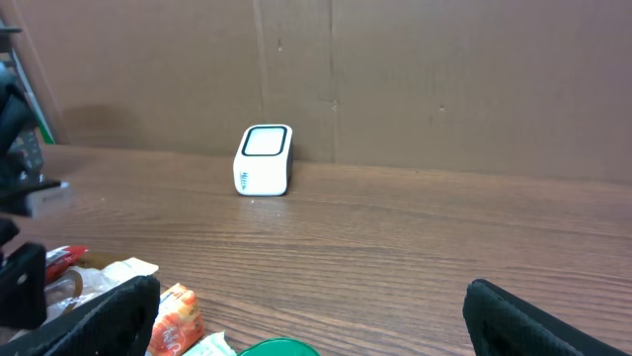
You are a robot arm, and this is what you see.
Input: Would you need to slide right to line up with the orange pack?
Output: no
Input: From the end effector's own viewpoint, up or down to point at the orange pack?
Output: down
Input: The orange pack: how far in front of the fingers, along the direction the hand points in m?
Output: approx. 0.121m
